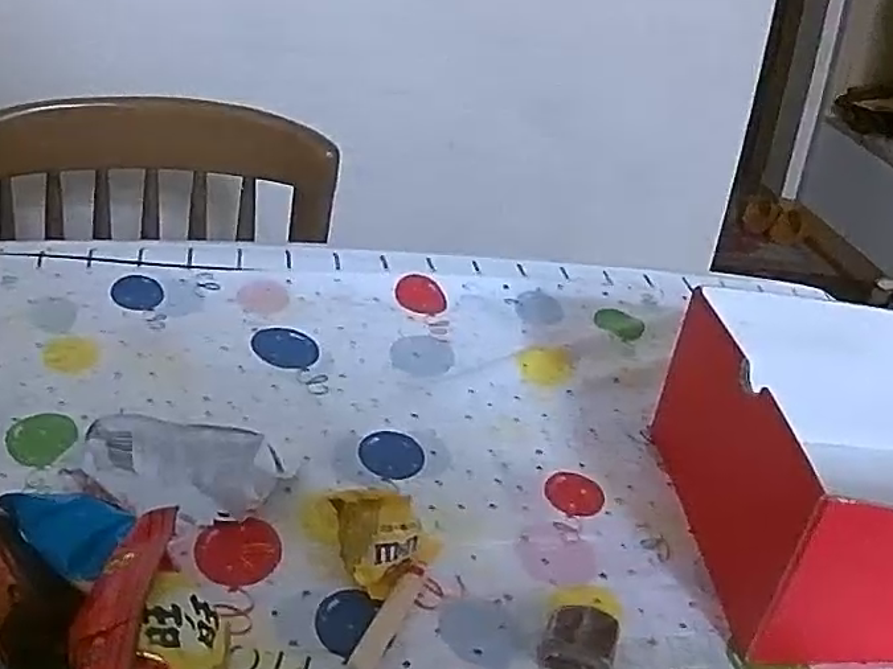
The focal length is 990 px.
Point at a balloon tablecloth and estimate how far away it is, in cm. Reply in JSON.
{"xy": [159, 340], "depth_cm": 64.6}
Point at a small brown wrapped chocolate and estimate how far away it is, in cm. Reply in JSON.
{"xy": [577, 633], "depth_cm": 43.6}
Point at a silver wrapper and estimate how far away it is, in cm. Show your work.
Pixel: (185, 455)
Edge pixels: (78, 455), (279, 483)
Span in the image = sqrt((279 - 78)**2 + (483 - 455)**2) = 203 px
Physical span ~ 10.1 cm
Depth = focal length * physical span / span in the image = 990 * 10.1 / 203 = 49.3 cm
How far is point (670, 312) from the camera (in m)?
0.758
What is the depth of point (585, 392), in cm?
64.7
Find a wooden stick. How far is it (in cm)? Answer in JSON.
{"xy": [385, 624], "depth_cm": 45.2}
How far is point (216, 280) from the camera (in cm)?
71.6
